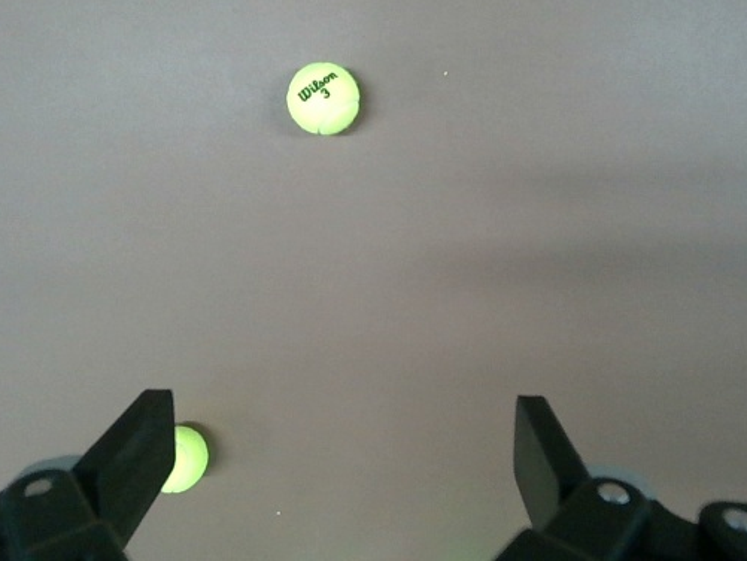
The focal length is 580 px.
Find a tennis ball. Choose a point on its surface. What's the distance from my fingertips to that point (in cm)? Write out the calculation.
Where the fingertips would meet: pixel (345, 428), depth ≈ 16.4 cm
Tennis ball: pixel (322, 91), depth ≈ 52.6 cm
Ahead = object depth − fingertip depth = 52.6 − 16.4 = 36.2 cm
Right of the fingertips ≈ -4.3 cm
Down from the fingertips ≈ -16.9 cm
Straight-line distance = √(ahead² + right² + down²) = √(36.2² + (-4.3)² + (-16.9)²) = 40.2 cm
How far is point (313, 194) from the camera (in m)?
0.603
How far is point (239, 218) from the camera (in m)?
0.610
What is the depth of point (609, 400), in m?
0.632
